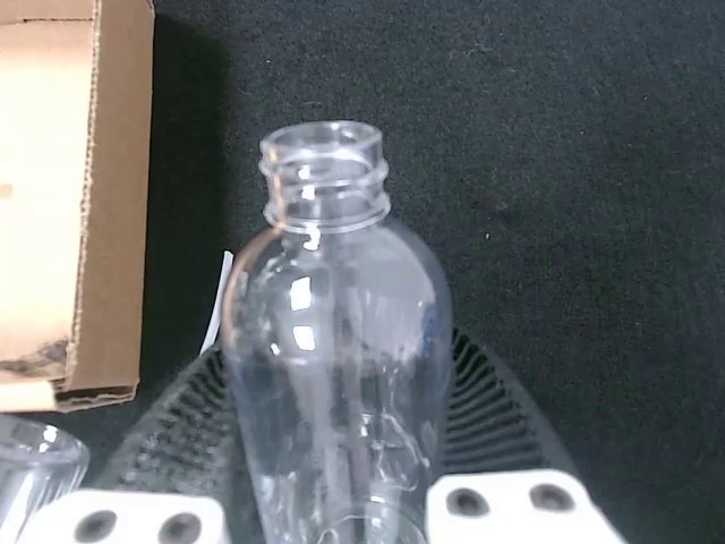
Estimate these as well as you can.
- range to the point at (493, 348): 178mm.
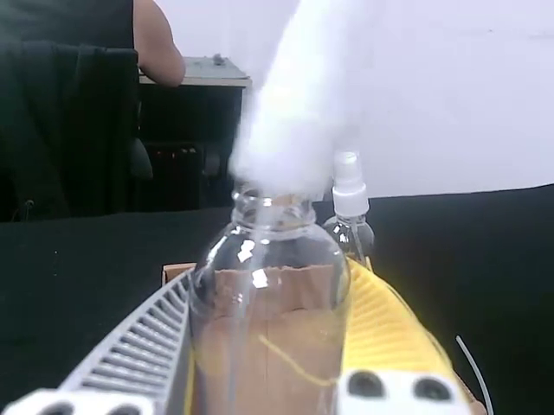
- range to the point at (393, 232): 502mm.
